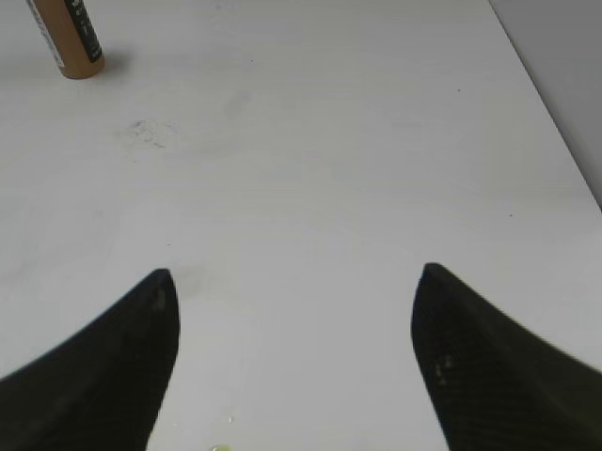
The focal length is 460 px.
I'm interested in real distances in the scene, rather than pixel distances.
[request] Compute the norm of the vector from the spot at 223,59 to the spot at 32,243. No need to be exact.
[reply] About 29 centimeters.
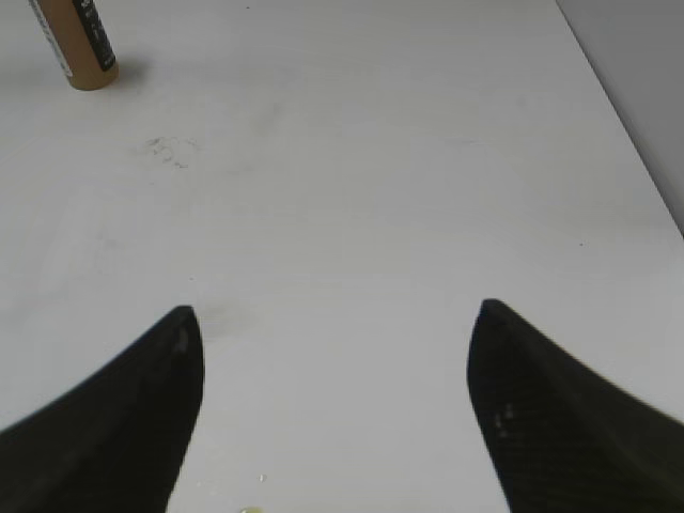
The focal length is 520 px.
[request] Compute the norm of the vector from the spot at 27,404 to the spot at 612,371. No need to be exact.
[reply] About 37 centimeters.
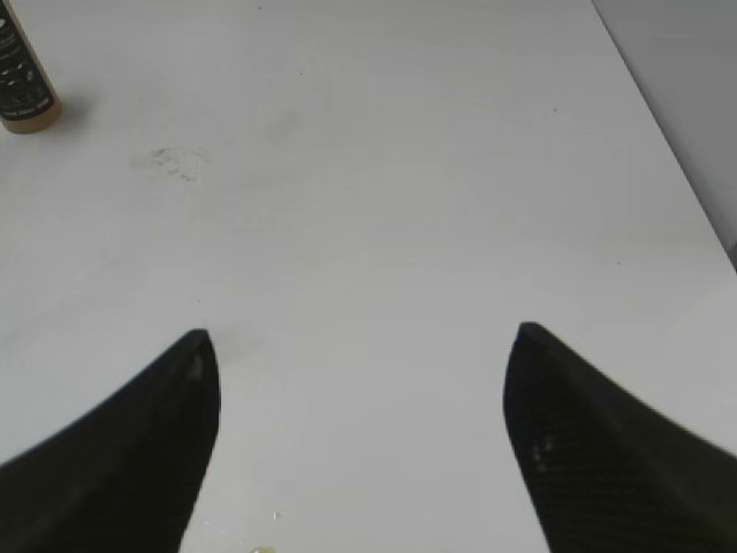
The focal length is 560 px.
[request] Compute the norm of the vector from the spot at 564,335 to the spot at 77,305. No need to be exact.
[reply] About 32 centimeters.
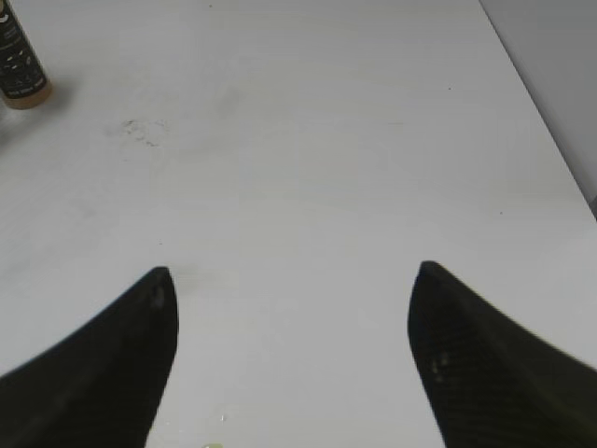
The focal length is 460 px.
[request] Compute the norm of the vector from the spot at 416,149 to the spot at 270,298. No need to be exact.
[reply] About 21 centimeters.
